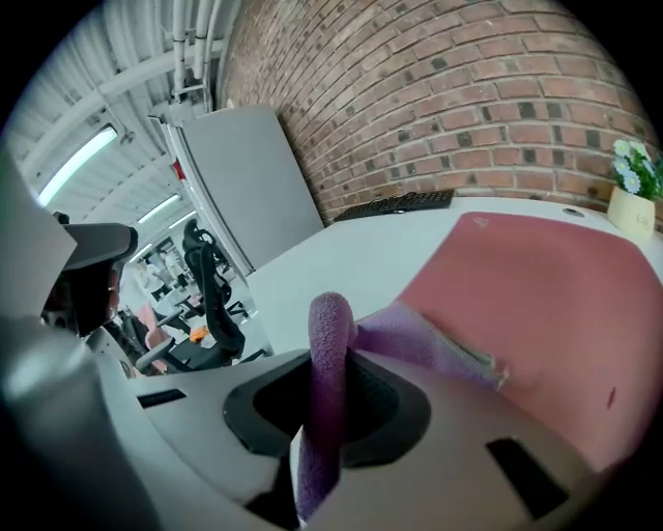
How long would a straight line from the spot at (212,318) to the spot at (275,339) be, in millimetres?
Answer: About 740mm
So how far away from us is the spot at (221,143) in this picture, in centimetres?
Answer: About 51.4cm
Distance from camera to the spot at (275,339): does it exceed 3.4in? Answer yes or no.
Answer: Yes
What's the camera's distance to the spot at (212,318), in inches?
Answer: About 26.8in
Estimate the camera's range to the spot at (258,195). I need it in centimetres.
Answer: About 68.3cm
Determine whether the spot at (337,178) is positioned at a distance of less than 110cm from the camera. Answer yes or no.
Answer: Yes
